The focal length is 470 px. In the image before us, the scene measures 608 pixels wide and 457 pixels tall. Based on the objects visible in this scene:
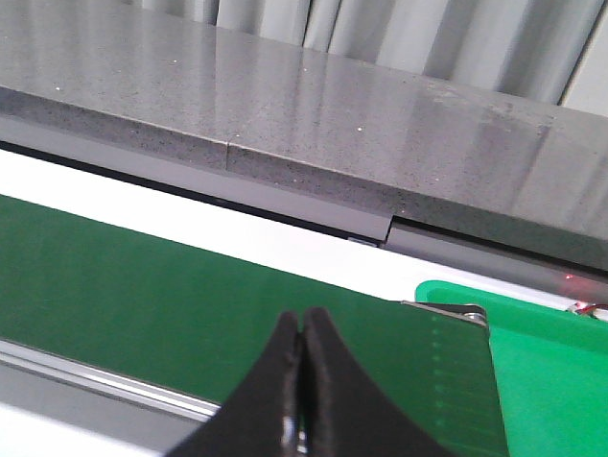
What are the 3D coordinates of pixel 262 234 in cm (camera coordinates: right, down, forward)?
(-5.3, 0.8, 59.4)

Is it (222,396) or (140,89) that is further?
(140,89)

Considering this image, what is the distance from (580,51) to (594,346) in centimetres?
74.4

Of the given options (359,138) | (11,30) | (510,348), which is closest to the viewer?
(510,348)

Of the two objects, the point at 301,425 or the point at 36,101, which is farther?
the point at 36,101

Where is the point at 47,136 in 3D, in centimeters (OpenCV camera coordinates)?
(-34.2, -12.2, 63.1)

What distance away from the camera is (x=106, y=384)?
319mm

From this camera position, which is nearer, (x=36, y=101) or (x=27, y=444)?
(x=27, y=444)

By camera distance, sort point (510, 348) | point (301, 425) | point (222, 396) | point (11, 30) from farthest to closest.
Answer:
point (11, 30)
point (510, 348)
point (222, 396)
point (301, 425)

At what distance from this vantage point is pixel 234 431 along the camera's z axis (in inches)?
2.62

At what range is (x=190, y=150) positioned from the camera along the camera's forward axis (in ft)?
1.951

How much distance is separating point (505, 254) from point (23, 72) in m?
0.681

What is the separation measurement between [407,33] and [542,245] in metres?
0.662

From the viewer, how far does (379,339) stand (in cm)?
38.3

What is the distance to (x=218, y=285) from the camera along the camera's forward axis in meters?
0.402

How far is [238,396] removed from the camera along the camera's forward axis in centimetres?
7.6

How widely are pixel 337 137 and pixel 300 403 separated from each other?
596 mm

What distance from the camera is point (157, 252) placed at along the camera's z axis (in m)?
0.424

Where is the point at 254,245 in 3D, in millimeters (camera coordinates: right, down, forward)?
(-60, 20, 573)

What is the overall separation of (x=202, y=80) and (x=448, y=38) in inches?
22.69

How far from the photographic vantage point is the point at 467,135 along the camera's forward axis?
0.768 meters

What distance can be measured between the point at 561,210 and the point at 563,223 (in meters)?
0.037

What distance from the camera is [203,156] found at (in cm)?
59.6
